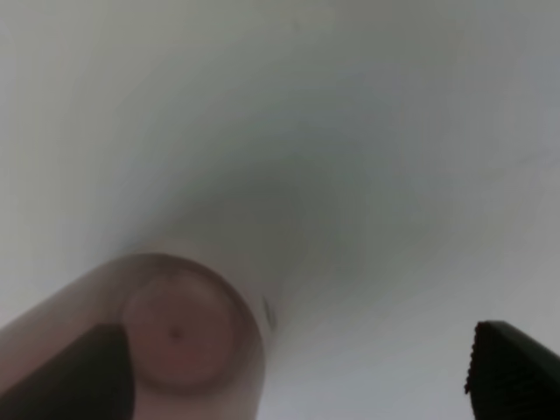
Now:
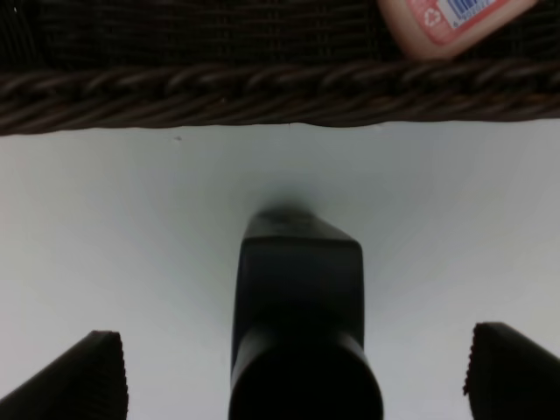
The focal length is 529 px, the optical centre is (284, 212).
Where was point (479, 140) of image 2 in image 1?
out of view
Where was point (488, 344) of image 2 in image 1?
on the gripper
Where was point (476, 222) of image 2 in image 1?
out of view
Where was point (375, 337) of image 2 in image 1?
out of view
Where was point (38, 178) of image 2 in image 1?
out of view
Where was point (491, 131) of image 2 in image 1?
out of view
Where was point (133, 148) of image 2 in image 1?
out of view
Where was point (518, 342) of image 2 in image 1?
on the gripper
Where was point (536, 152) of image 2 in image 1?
out of view
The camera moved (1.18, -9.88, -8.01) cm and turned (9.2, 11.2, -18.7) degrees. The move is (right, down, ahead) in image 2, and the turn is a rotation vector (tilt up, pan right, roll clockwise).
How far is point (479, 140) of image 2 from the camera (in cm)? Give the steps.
Match in image 1: out of view, so can't triangulate
Estimated depth ≈ 23.1 cm
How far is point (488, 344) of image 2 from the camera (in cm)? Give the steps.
Match in image 1: it moves with the camera, so can't triangulate
Estimated depth ≈ 11.2 cm
